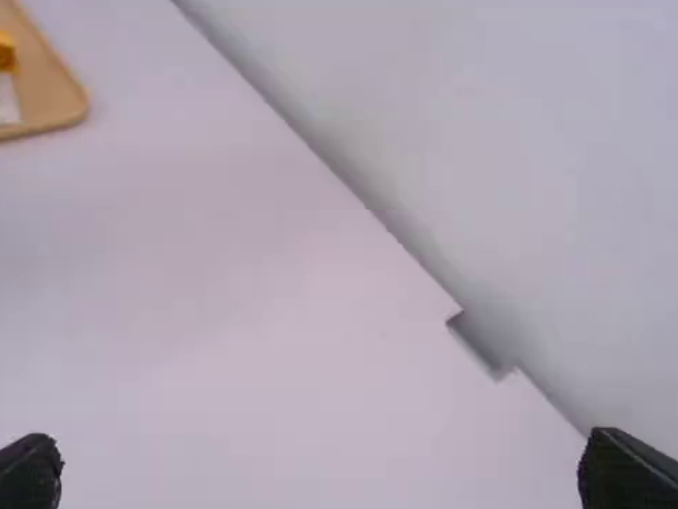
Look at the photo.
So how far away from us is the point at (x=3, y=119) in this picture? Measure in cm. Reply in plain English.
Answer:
In this image, the depth of the point at (x=3, y=119) is roughly 43.8 centimetres.
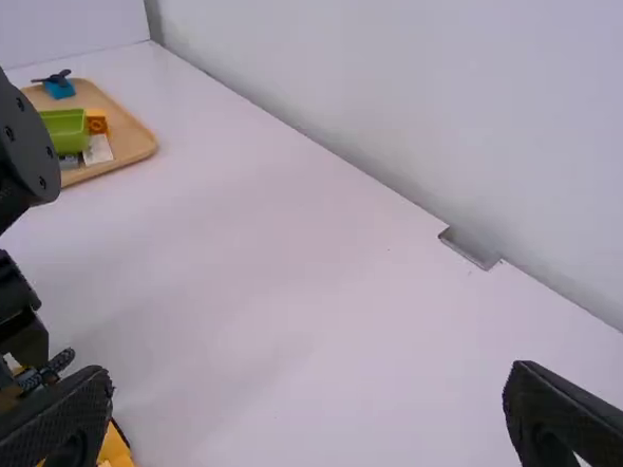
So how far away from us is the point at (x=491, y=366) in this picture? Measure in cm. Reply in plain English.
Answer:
In this image, the depth of the point at (x=491, y=366) is roughly 34.6 centimetres.
